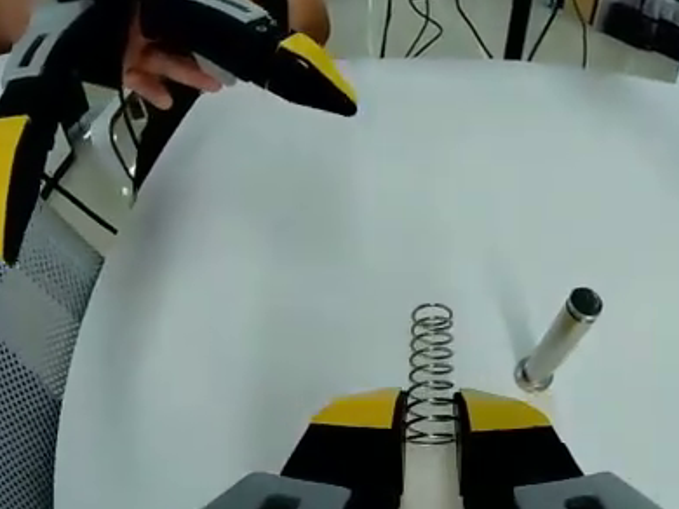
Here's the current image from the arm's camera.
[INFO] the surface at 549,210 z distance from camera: 8 inches
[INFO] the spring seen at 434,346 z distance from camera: 6 inches
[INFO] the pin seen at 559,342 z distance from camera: 4 inches
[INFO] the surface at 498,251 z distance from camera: 7 inches
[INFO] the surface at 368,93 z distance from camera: 13 inches
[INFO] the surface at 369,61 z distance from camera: 16 inches
